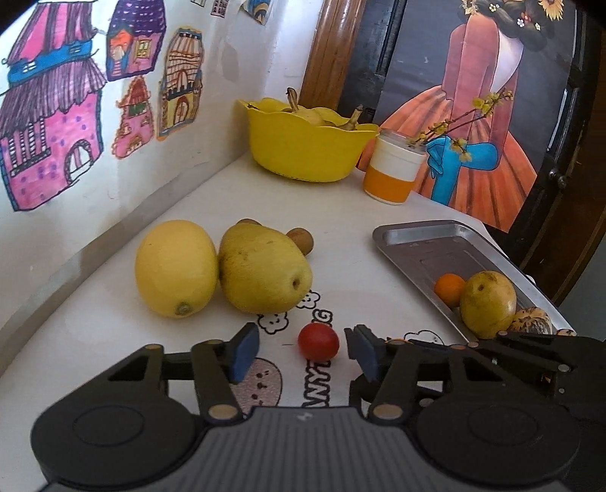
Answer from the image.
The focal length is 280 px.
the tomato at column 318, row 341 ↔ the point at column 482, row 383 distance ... 10 cm
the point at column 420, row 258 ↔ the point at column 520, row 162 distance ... 72 cm
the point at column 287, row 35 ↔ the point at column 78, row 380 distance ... 56 cm
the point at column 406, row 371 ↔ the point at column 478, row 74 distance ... 83 cm
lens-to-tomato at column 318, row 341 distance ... 15 cm
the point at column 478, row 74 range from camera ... 52 cm
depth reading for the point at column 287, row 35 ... 39 cm
